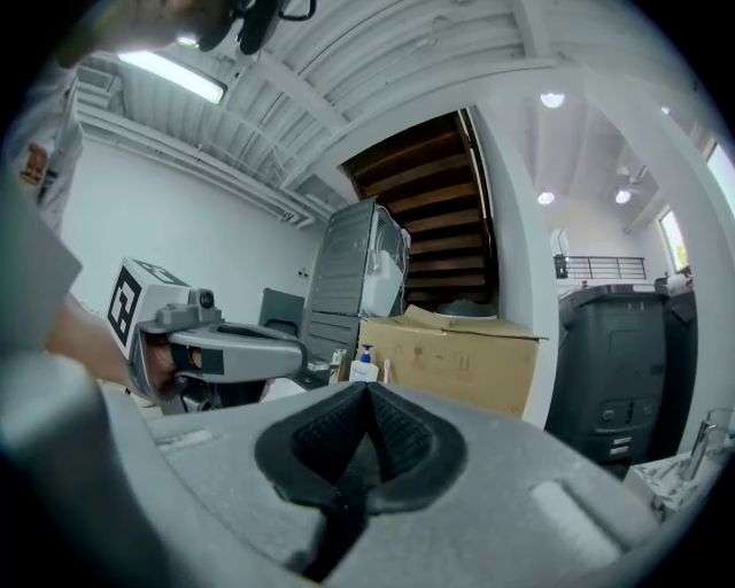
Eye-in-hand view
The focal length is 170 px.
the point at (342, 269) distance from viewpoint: 3.8 feet
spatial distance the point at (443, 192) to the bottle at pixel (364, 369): 6.0 feet
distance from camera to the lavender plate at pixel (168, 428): No lavender plate in view
